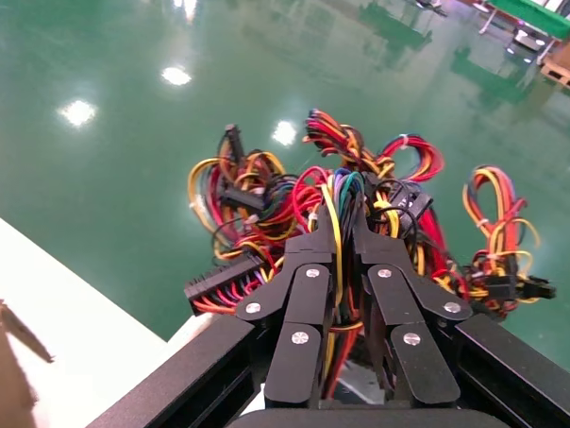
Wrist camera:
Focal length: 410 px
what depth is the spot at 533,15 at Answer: 16.1 ft
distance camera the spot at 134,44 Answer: 8.2 ft
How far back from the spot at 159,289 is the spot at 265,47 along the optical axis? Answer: 5.1 ft
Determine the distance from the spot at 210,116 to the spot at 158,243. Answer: 2.9 ft
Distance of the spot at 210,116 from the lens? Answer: 7.2 ft
